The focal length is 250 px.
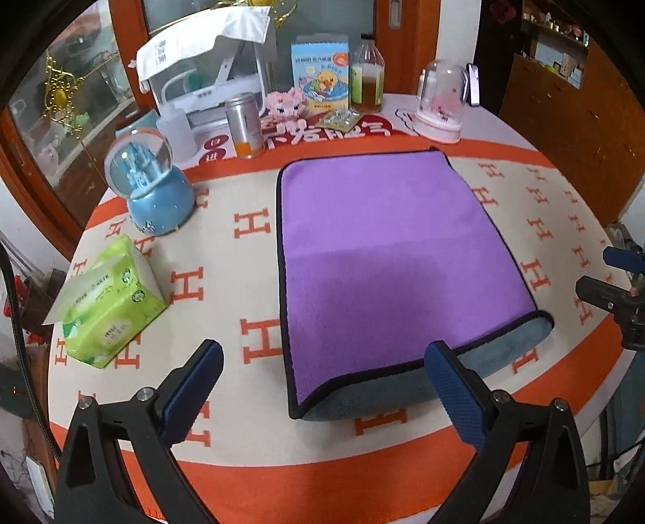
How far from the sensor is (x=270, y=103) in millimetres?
387

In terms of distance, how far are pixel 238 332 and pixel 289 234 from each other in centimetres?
12.3

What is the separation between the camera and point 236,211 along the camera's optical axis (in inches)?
12.28

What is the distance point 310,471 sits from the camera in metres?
0.156

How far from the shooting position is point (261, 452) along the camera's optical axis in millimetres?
166

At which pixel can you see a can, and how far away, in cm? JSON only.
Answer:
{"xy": [244, 125], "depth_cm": 33.0}

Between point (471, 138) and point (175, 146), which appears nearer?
point (175, 146)

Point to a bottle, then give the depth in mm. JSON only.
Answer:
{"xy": [367, 76], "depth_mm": 398}

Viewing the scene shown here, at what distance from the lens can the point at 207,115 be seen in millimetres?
444

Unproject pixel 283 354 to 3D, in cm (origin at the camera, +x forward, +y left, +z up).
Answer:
(21.2, 3.3, -7.2)

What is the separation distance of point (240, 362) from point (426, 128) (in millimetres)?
498

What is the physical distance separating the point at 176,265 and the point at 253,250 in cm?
10.3

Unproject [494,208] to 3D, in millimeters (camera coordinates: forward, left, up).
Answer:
(305, -266, 99)

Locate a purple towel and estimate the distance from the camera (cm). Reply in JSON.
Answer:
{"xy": [387, 258], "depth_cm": 25.8}

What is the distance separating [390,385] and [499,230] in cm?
26.3

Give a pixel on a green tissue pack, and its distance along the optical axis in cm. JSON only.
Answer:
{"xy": [109, 306], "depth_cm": 17.7}

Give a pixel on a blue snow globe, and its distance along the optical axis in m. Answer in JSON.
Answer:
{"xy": [155, 189], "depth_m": 0.248}

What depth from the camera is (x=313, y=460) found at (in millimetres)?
162

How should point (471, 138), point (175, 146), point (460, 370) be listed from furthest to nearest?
point (471, 138), point (175, 146), point (460, 370)

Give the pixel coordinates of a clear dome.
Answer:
(441,100)

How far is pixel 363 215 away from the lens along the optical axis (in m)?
0.291

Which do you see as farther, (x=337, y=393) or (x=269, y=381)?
(x=269, y=381)

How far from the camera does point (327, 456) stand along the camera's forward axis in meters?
0.164
